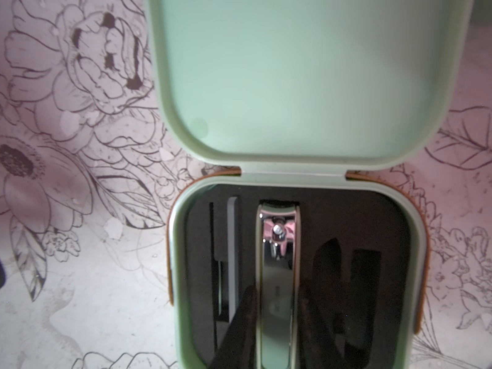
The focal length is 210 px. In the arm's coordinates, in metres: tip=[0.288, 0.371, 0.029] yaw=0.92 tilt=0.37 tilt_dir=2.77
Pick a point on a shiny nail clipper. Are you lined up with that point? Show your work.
Shiny nail clipper: pixel (277, 271)
Where the gripper would land: (278, 298)
Error right in the image ≈ 0.000 m
Error up in the image ≈ 0.014 m
Image right, in the arm's axes = (cos(yaw), sin(yaw)) = (cos(0.92), sin(0.92)) = (0.606, 0.796)
Image up, in the arm's axes = (-sin(yaw), cos(yaw)) = (-0.796, 0.606)
Move = error right × image right + error up × image up = 0.000 × (0.606, 0.796) + 0.014 × (-0.796, 0.606) = (-0.011, 0.008) m
Goal = tip + move = (0.288, 0.371) + (-0.011, 0.008) = (0.277, 0.379) m
Distance to move = √((-0.011)² + 0.008²) = 0.014 m
Lined up (within 0.02 m)? 0.014 < 0.02, so yes
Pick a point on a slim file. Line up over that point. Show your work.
Slim file: pixel (232, 255)
Where the gripper would land: (278, 298)
Error right in the image ≈ -0.022 m
Error up in the image ≈ 0.019 m
Image right, in the arm's axes = (cos(yaw), sin(yaw)) = (cos(0.92), sin(0.92)) = (0.606, 0.796)
Image up, in the arm's axes = (-sin(yaw), cos(yaw)) = (-0.796, 0.606)
Move = error right × image right + error up × image up = -0.022 × (0.606, 0.796) + 0.019 × (-0.796, 0.606) = (-0.028, -0.006) m
Goal = tip + move = (0.288, 0.371) + (-0.028, -0.006) = (0.260, 0.365) m
Distance to move = √((-0.028)² + (-0.006)²) = 0.029 m
Lined up already (within 0.02 m)? 0.029 ≥ 0.02, so no
